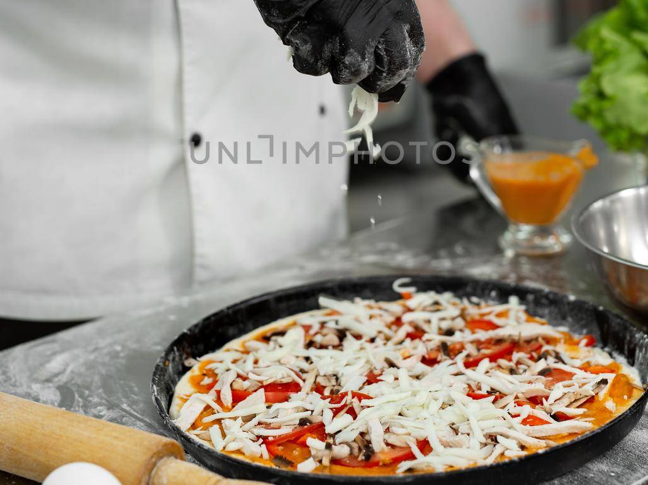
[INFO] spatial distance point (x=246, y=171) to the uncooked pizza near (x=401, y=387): 1 ft
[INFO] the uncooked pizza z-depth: 3 ft
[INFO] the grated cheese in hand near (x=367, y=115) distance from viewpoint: 4 ft
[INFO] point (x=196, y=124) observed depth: 4 ft
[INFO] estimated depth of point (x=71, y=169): 4 ft
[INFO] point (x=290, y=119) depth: 4 ft
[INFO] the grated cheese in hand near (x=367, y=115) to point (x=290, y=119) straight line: 1 ft
